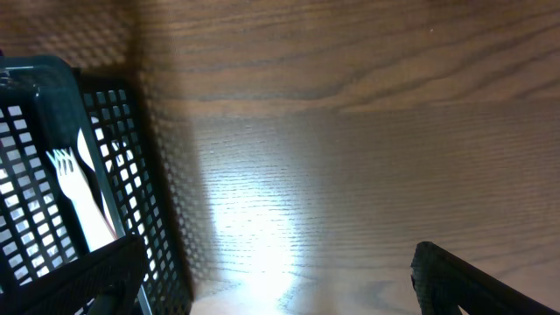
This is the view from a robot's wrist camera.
Give the depth of the black basket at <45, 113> relative to the camera.
1. 10.5 inches
2. 5.5 inches
1.
Measure the gap from the fingertips to the fork at <73, 180>.
1. 2.5 inches
2. 10.4 inches
3. 5.1 inches
2.
Does reaching the black basket mean moving the hand left or right?
1. right
2. left
2.
